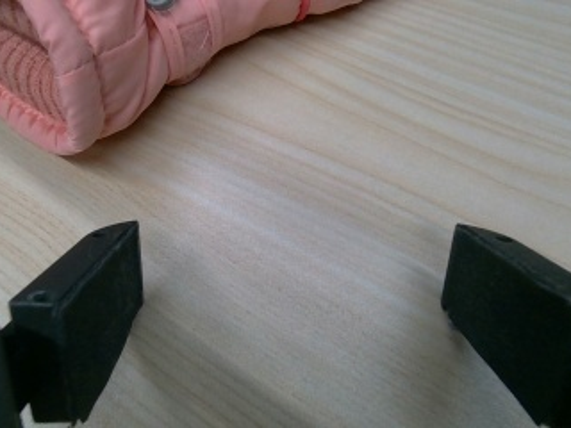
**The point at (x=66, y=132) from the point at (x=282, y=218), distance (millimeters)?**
approx 66 mm

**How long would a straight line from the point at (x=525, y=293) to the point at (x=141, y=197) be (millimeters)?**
Best guess: 99 mm.

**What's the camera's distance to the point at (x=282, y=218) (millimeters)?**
The point at (x=282, y=218) sits about 116 mm away.

